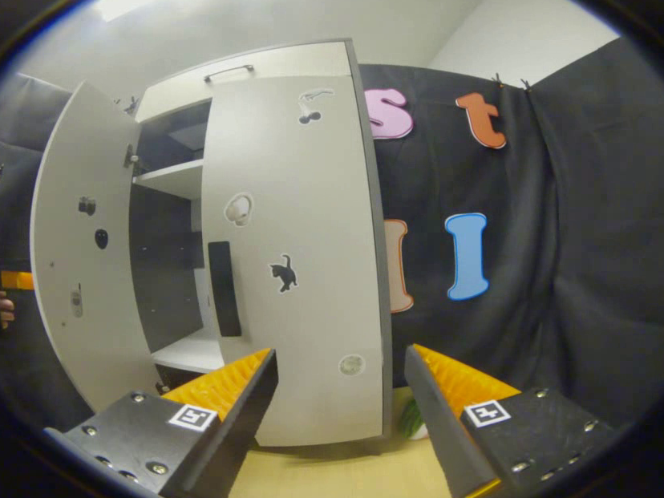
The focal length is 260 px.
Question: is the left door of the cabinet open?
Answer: yes, it's open

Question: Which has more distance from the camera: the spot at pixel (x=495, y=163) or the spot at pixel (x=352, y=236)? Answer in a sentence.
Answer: Looking at the spot at pixel (x=352, y=236) and the spot at pixel (x=495, y=163), the one further back is the spot at pixel (x=495, y=163).

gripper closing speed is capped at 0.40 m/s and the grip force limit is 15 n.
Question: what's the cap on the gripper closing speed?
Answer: 0.40 m/s

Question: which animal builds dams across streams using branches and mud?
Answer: a beaver

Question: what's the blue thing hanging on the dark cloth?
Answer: it's a blue cutout shaped like a capital letter i.

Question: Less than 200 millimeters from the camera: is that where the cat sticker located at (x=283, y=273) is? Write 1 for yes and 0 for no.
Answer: 0

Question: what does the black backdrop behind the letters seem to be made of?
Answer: fabric, like a dark cloth

